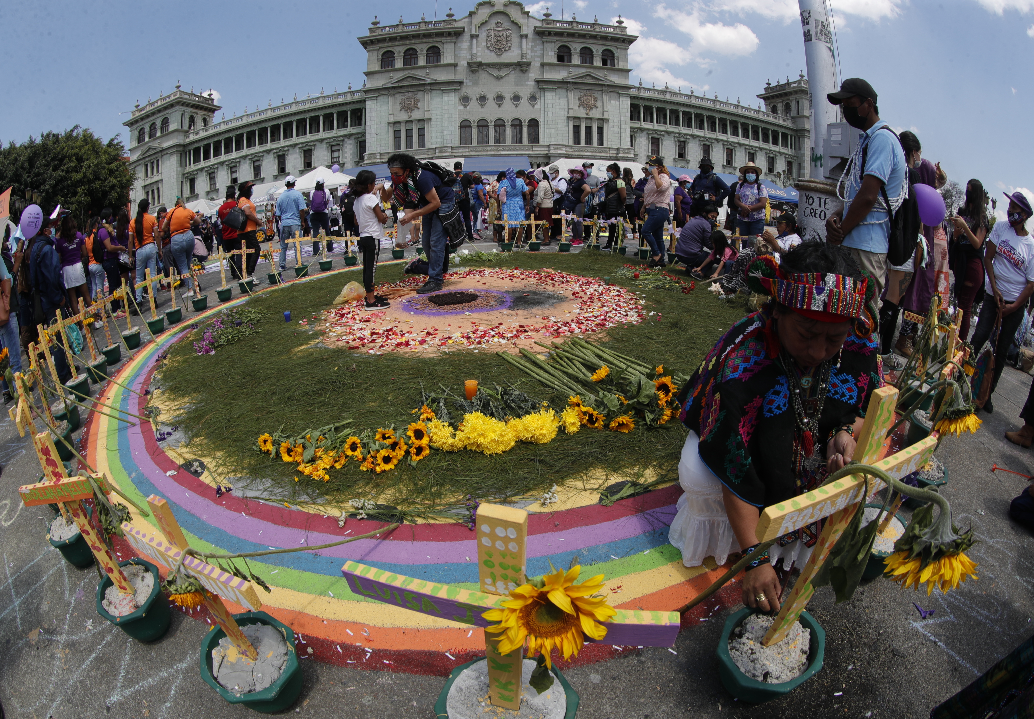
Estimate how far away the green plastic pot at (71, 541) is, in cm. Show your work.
Edges: (51, 522), (93, 563)
Actual size ~ 32.3 cm
Apparent size = sqrt((93 - 51)**2 + (563 - 522)**2) = 59 px
Focal length ~ 570 px
Distance = focal length * actual size / apparent size = 570 * 32.3 / 59 = 312.1 cm
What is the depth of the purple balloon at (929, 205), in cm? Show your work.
Edges: (926, 184), (935, 226)
Actual size ~ 32.9 cm
Apparent size = sqrt((935 - 926)**2 + (226 - 184)**2) = 43 px
Distance = focal length * actual size / apparent size = 570 * 32.9 / 43 = 436.1 cm
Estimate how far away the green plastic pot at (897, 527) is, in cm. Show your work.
Edges: (873, 503), (870, 581)
Actual size ~ 37.0 cm
Apparent size = sqrt((873 - 870)**2 + (581 - 503)**2) = 78 px
Distance = focal length * actual size / apparent size = 570 * 37.0 / 78 = 270.4 cm
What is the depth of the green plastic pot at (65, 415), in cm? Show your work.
Edges: (74, 403), (74, 430)
Actual size ~ 24.0 cm
Apparent size = 430 - 403 = 27 px
Distance = focal length * actual size / apparent size = 570 * 24.0 / 27 = 506.7 cm
